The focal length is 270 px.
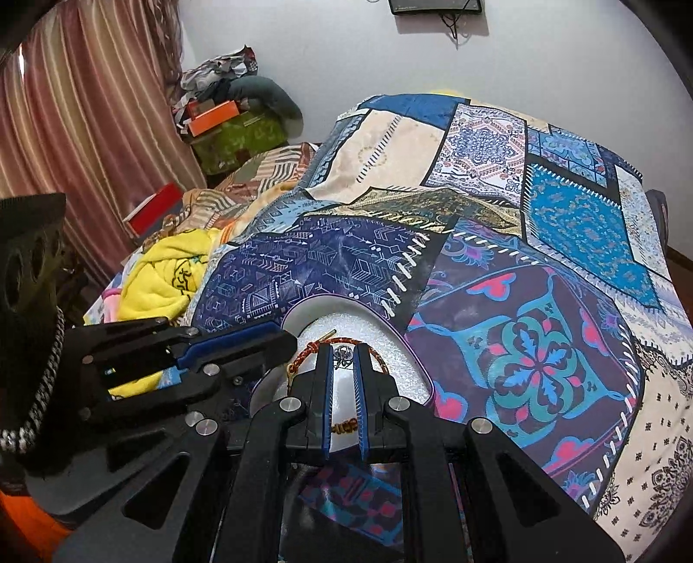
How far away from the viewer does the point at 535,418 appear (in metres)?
0.110

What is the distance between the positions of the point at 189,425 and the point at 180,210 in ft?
3.471

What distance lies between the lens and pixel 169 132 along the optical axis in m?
1.258

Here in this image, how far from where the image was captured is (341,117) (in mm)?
528

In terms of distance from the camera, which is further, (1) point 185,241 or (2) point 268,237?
(1) point 185,241

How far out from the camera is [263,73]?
1.229 m

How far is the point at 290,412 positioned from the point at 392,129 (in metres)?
0.537

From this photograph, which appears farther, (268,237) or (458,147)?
(458,147)

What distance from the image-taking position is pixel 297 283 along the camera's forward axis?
0.663 feet

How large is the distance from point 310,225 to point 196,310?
0.493 ft

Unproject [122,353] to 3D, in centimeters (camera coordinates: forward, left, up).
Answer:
(9.6, 10.5, -3.2)

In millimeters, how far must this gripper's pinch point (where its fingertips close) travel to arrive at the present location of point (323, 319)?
46

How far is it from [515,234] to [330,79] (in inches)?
56.01

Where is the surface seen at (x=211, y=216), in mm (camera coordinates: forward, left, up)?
(717, 376, 209)

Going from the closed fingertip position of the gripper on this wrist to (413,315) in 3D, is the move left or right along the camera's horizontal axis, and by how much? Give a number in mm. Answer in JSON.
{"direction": "right", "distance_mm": 50}

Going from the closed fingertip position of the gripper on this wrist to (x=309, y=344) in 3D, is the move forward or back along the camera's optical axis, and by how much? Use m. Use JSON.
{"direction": "forward", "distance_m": 0.030}

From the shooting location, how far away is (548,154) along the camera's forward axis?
0.351m

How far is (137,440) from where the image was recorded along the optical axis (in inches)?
2.35

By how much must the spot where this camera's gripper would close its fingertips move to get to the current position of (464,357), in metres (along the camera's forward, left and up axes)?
(0.017, -0.076, -0.007)

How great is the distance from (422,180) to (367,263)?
0.285 m

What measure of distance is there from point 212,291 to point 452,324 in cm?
22.0

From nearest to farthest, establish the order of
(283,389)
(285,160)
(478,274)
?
(283,389)
(478,274)
(285,160)

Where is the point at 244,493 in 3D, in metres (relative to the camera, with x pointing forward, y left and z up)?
(0.044, 0.021, -0.047)

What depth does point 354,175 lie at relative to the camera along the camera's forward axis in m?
0.432

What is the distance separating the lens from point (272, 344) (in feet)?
0.407

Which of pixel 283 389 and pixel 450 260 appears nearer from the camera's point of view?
pixel 283 389

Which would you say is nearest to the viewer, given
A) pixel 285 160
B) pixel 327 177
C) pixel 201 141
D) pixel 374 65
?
pixel 327 177
